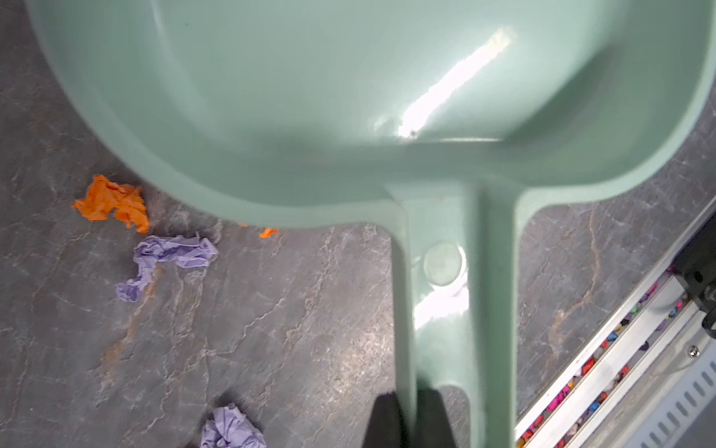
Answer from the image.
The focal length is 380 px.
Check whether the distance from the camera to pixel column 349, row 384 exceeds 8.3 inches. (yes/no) Yes
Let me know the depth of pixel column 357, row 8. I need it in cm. Around 9.4 centimeters.
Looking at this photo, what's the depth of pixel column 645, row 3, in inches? Its depth is about 3.7 inches.
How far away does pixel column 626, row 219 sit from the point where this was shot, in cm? Somewhere near 27.7 centimeters.
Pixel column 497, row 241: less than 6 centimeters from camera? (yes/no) No
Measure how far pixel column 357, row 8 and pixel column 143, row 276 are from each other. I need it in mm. Close to 207 millimeters.
